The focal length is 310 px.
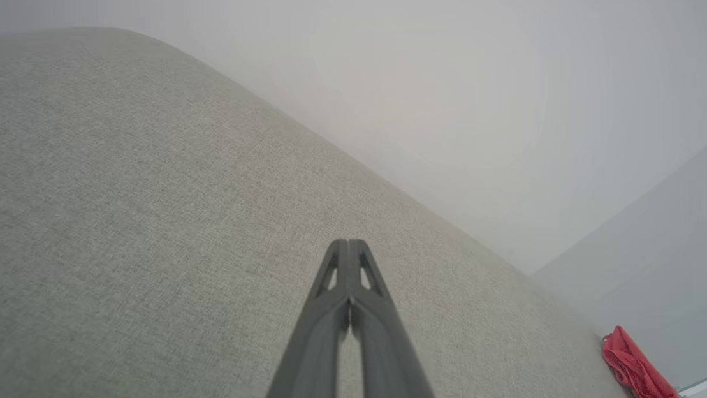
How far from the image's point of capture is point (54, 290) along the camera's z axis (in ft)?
0.487

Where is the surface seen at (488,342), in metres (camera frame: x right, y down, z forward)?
(0.121, 0.130, 0.283)

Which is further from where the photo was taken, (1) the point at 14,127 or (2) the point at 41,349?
(1) the point at 14,127

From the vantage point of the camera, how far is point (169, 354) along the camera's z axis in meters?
0.158

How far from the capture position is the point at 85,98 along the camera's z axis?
0.243 meters

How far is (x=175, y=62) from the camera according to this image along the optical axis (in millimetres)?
364

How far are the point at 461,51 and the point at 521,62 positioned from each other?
0.094 meters

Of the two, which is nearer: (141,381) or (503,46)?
(141,381)

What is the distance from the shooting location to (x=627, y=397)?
37.0 centimetres

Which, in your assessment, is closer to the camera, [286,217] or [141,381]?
[141,381]

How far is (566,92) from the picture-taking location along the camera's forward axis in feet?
1.611

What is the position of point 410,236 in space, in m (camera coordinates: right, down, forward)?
(0.061, 0.041, 0.337)

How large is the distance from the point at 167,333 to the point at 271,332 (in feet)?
0.185

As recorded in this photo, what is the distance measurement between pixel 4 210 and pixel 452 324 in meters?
0.316

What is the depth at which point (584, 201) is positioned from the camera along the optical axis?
23.01 inches

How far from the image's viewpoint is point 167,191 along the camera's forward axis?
0.725ft

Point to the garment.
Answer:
[644, 377]

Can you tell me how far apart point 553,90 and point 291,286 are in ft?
1.667
